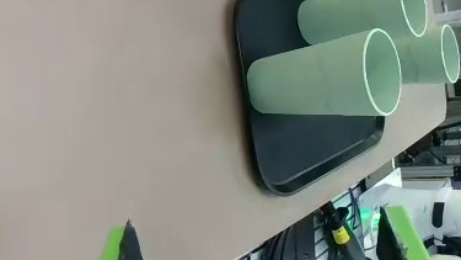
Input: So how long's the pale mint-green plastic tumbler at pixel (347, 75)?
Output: 17.0 cm
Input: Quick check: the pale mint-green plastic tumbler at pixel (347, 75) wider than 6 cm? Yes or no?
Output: Yes
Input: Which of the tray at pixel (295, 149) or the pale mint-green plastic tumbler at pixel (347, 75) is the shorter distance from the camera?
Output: The pale mint-green plastic tumbler
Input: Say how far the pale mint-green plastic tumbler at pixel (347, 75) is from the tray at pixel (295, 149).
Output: 19.0 cm
